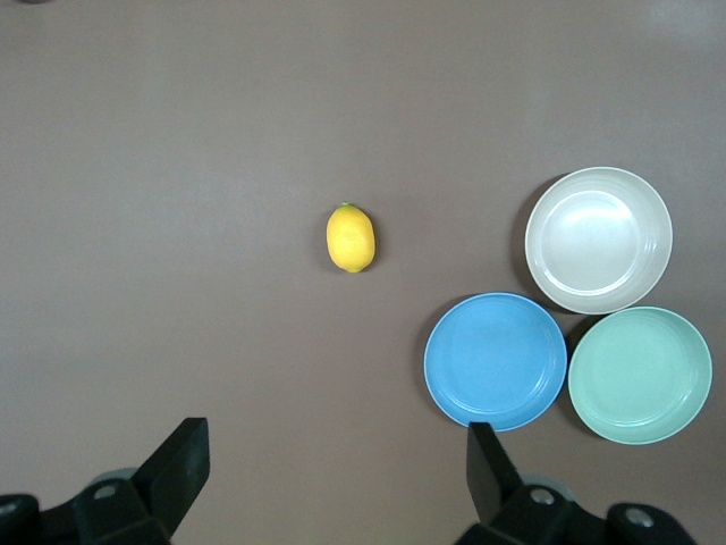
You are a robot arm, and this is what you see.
(1) I'd like the real length of the lemon at pixel (352, 241), please. (in metres) Roughly is fine.
Solution: 0.09
(2) How wide should I open the fingers to get around the lemon at pixel (352, 241)? (in metres) Roughly is fine.
Solution: 0.06
(3) What depth does the camera see the lemon at pixel (352, 241) at? (in metres) Roughly is fine.
Solution: 0.56
